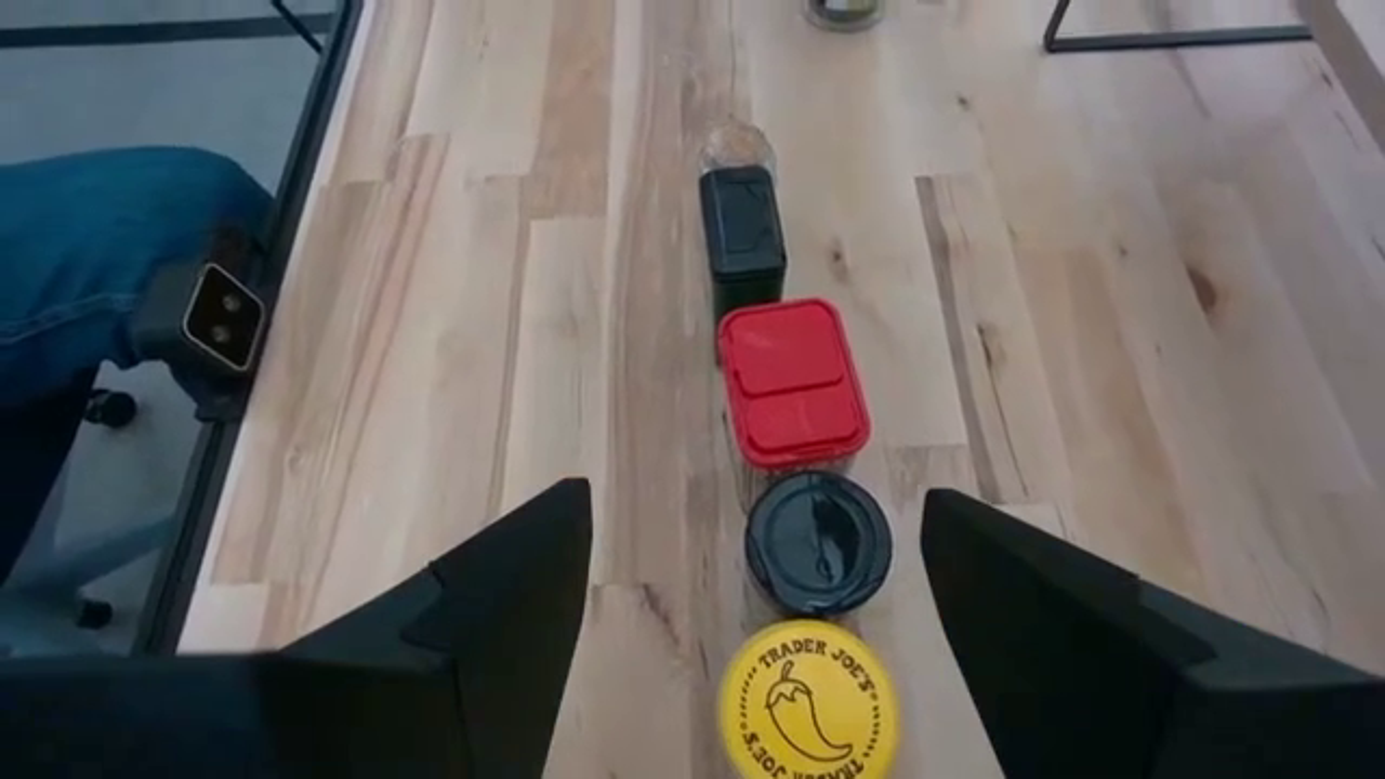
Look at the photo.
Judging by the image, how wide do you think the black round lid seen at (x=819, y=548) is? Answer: 4.3 centimetres
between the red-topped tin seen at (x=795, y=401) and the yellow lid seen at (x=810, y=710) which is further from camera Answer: the red-topped tin
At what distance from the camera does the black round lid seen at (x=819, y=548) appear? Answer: 21.0 centimetres
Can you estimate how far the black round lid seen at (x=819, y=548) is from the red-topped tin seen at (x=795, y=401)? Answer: 6.4 centimetres
